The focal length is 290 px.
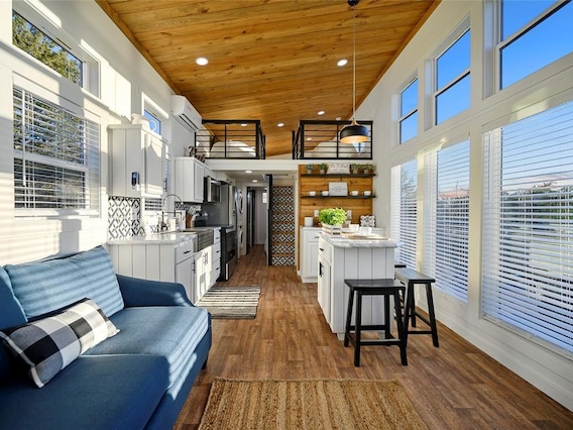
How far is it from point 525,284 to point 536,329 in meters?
0.33

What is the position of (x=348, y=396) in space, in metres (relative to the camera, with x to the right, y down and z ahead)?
(0.41, 1.21, 1.96)

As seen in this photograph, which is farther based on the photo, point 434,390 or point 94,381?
point 434,390

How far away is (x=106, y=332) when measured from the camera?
163cm

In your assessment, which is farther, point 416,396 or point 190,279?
point 190,279

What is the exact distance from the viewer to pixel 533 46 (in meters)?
2.28

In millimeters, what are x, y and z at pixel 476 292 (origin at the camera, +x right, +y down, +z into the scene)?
(1771, 721, 2766)

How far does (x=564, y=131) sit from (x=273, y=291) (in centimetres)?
382

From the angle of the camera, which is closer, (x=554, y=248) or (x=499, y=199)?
(x=554, y=248)

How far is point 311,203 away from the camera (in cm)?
569

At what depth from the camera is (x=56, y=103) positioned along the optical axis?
7.16 feet

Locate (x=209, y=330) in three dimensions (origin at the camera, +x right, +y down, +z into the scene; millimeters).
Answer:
(-606, 904, 2272)

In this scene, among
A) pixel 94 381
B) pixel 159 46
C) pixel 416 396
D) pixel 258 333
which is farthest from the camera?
pixel 159 46

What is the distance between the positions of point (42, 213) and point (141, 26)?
230 centimetres

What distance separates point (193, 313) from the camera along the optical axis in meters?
2.06

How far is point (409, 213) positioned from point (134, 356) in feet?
12.8

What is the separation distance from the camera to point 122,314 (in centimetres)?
200

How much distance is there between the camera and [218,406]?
184cm

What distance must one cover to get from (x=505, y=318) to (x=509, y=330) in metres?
0.12

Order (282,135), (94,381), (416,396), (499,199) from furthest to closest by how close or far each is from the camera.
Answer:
(282,135) > (499,199) > (416,396) > (94,381)

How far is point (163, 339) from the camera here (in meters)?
1.62

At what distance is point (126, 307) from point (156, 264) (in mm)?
673

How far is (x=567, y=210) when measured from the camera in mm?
1944
